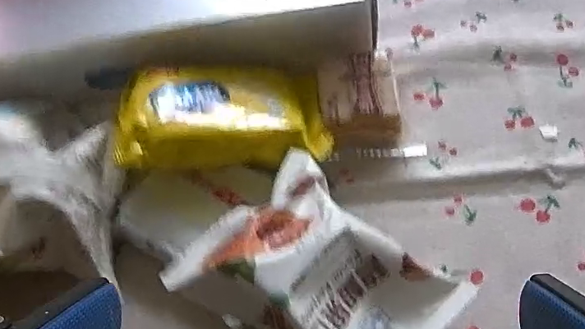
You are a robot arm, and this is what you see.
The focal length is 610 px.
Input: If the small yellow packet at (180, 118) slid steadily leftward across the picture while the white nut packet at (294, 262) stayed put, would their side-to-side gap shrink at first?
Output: no
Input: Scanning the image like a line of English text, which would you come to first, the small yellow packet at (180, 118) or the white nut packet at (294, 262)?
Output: the small yellow packet
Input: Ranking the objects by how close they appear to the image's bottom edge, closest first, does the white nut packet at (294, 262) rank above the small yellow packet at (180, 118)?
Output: yes
